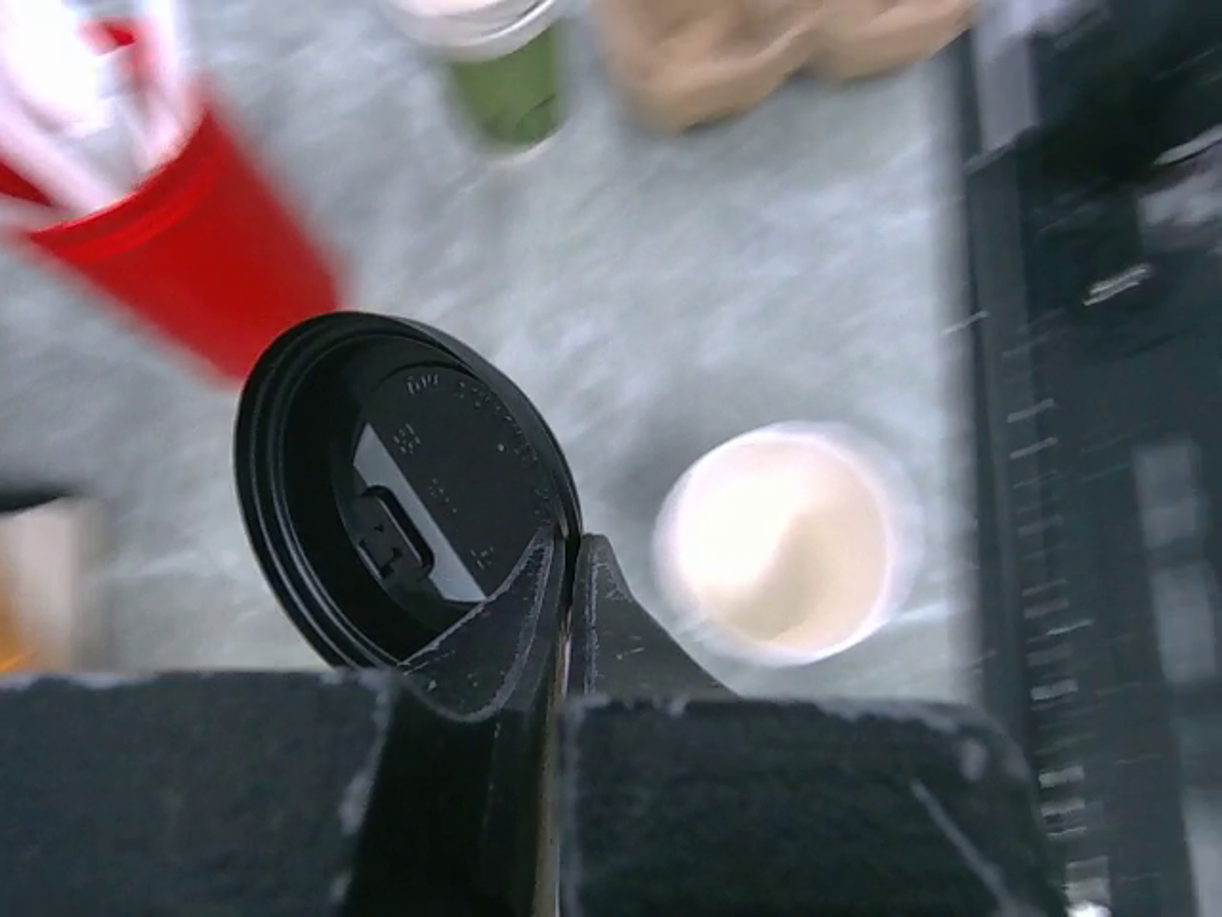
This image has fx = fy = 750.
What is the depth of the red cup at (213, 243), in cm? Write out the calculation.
Real span ≈ 8.7 cm
Endpoints: (126, 310), (276, 195)
Apparent span = sqrt((276 - 126)^2 + (310 - 195)^2) = 189 px
Distance from the camera = focal length * real span / apparent span = 750 * 8.7 / 189 = 34.5 cm
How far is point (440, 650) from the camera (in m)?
0.09
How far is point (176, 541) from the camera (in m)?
0.40
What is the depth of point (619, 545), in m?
0.39
